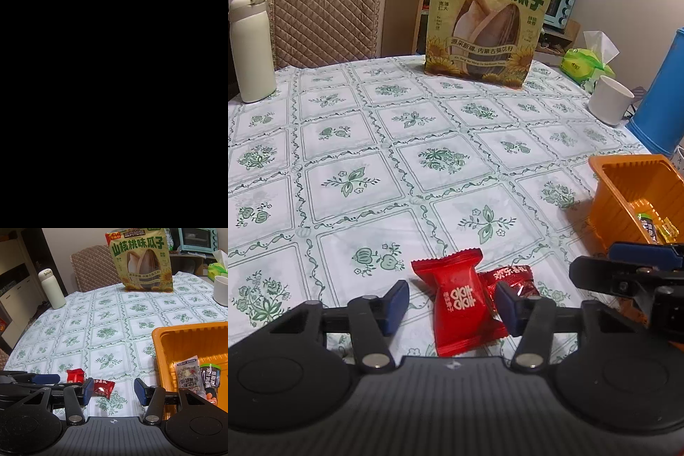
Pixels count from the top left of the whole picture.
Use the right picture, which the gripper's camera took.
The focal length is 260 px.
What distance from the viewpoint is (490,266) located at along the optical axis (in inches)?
8.16

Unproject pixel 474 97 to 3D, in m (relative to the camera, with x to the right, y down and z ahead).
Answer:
(0.030, -0.204, 0.375)

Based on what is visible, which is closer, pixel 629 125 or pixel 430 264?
pixel 430 264

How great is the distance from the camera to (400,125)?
296mm

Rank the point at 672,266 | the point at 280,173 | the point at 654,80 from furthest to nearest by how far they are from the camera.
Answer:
the point at 654,80 → the point at 280,173 → the point at 672,266

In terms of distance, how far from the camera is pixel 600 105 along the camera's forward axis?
0.42 m

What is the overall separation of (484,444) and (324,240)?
0.19 m

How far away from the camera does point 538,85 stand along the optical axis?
483mm

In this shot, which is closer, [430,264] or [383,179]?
[430,264]

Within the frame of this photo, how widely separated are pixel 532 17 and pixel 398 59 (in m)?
0.27

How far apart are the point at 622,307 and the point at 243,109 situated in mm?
555

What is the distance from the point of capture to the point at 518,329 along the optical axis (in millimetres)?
99

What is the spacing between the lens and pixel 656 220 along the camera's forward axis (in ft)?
0.97

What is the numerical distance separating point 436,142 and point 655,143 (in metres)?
0.47

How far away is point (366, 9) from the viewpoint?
0.69m

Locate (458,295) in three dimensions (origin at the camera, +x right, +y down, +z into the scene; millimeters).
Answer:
(2, 42, 160)

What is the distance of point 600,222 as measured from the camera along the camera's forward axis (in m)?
0.24
